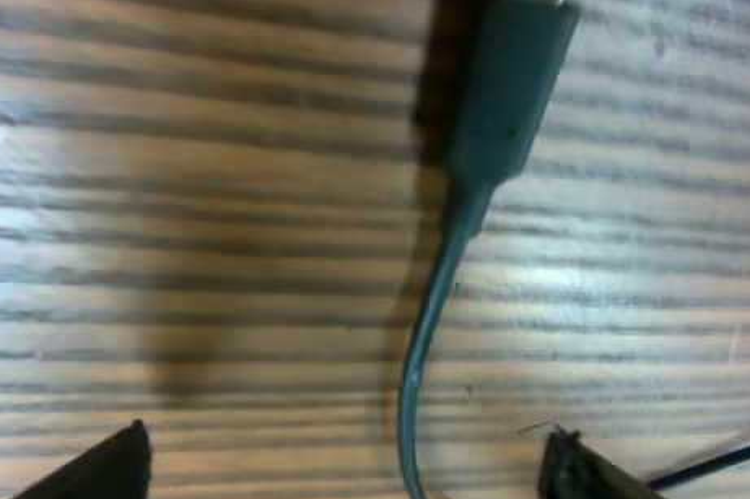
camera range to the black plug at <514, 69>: 6.6 cm
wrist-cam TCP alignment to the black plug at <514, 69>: 2.1 cm to the right and 6.6 cm up
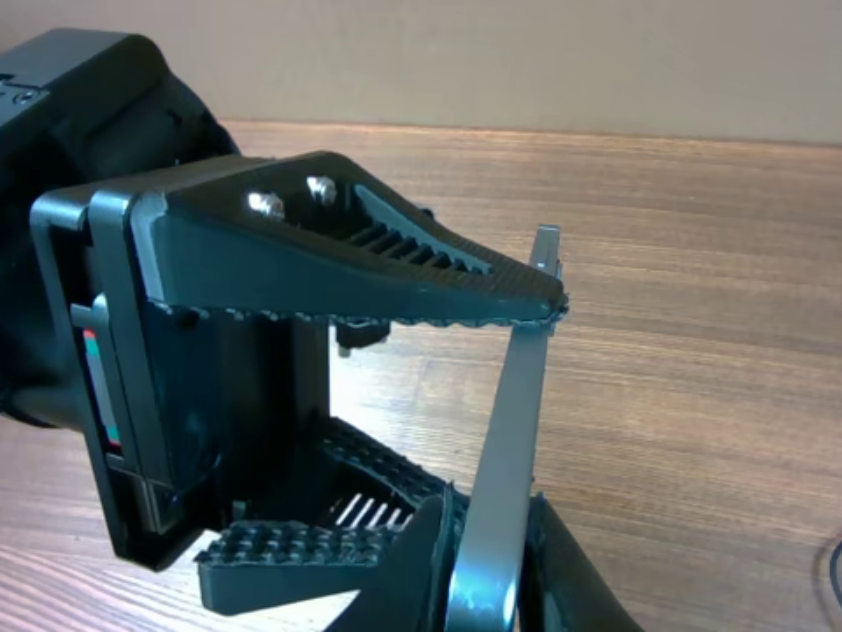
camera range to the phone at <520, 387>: 10.0 cm
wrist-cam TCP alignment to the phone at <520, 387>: 0.6 cm to the right and 1.8 cm up
